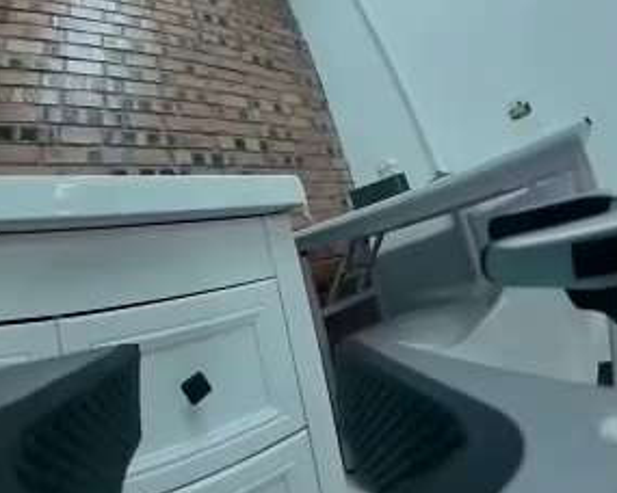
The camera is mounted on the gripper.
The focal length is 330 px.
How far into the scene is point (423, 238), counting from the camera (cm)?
125.9 cm
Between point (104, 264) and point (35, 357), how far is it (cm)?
12.6 cm
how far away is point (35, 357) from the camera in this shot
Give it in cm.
26.1 cm
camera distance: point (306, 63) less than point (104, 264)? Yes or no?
no
